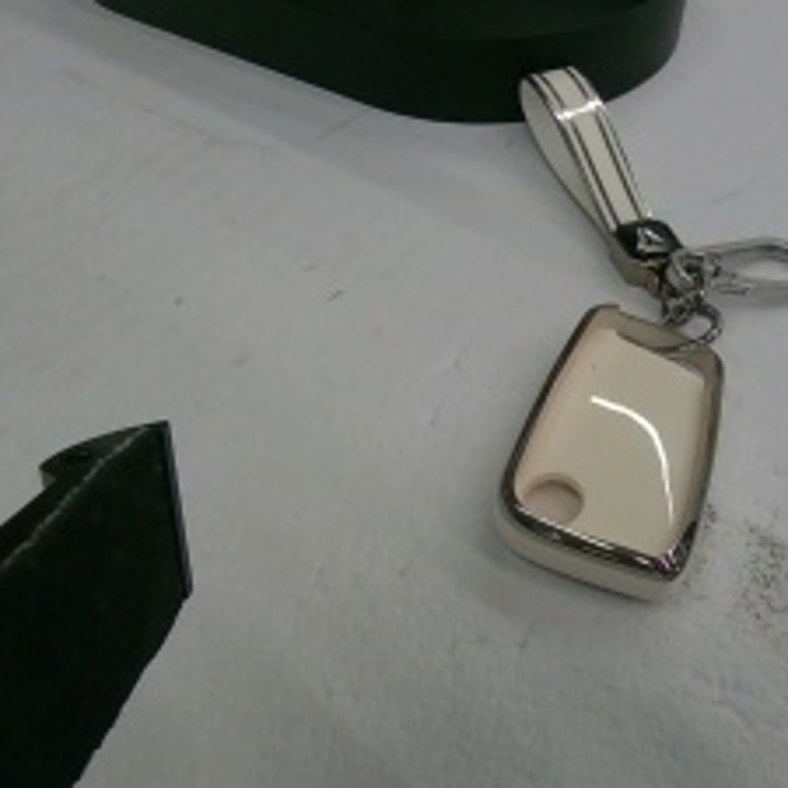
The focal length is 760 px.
Can you tell whether the cream key fob seen at column 604, row 488 is broader than 20 millimetres?
=> Yep.
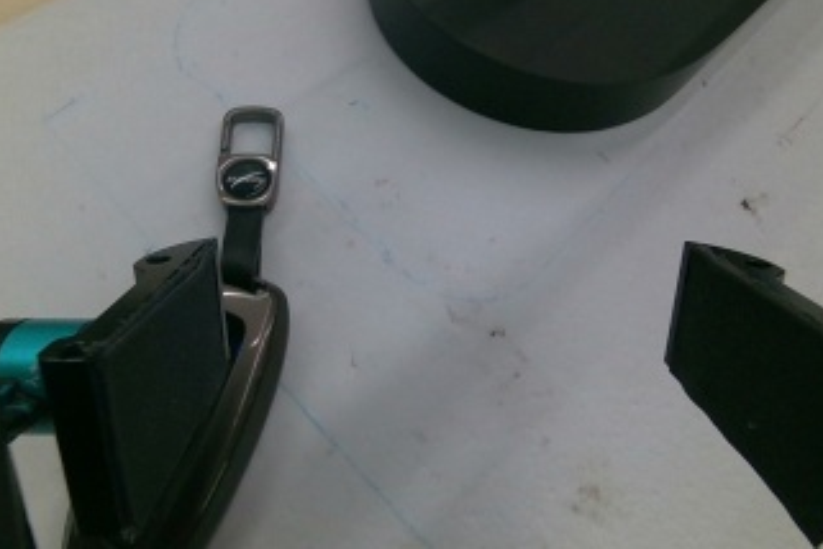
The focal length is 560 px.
Can you tell whether the metal clip seen at column 247, row 170 is broader than 38 millimetres?
=> Nope.
